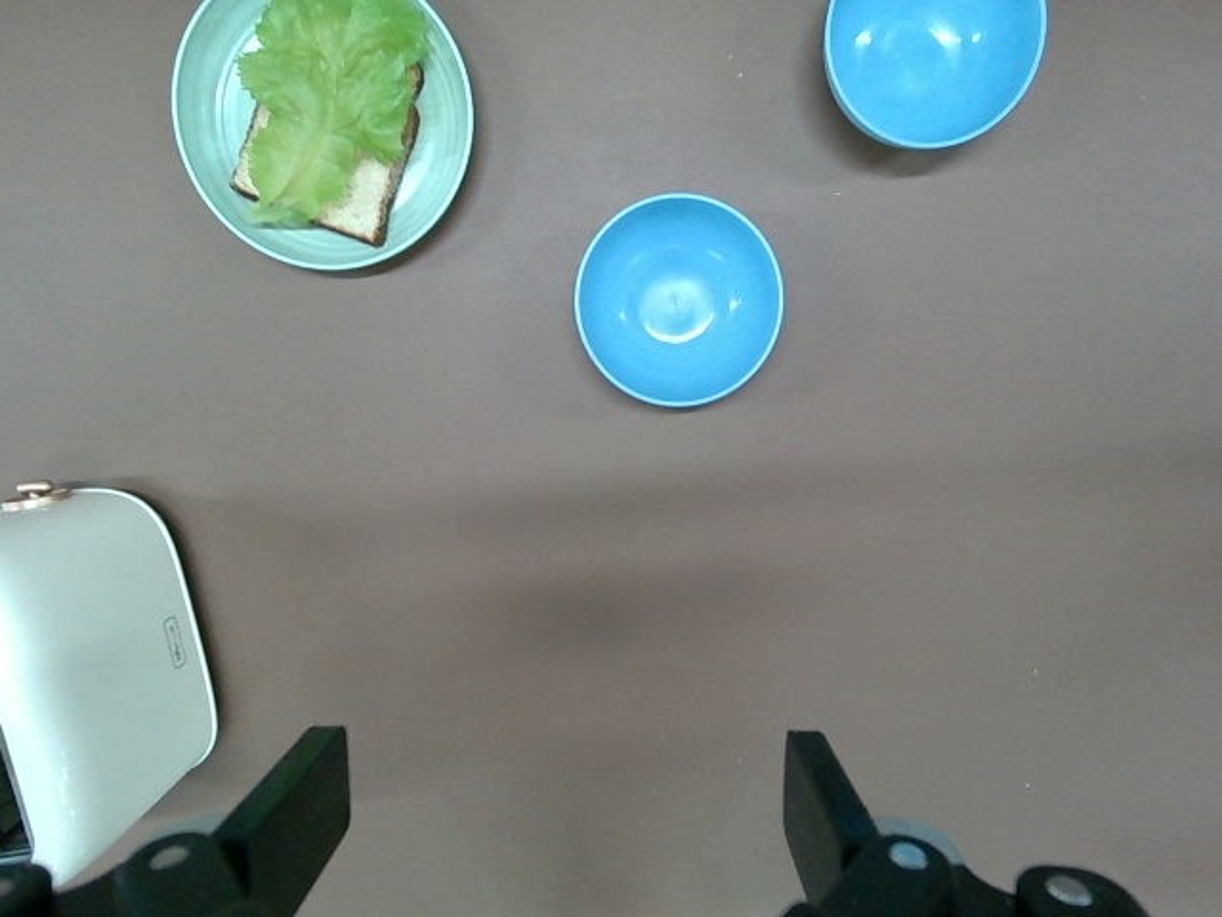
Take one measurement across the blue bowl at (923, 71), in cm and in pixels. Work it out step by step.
Actual size ≈ 12.3 cm
Edge pixels: (827, 74), (1035, 74)
Size in pixels = 1035 - 827 = 208 px
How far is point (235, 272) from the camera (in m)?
0.52
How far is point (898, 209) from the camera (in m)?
0.51
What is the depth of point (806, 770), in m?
0.13
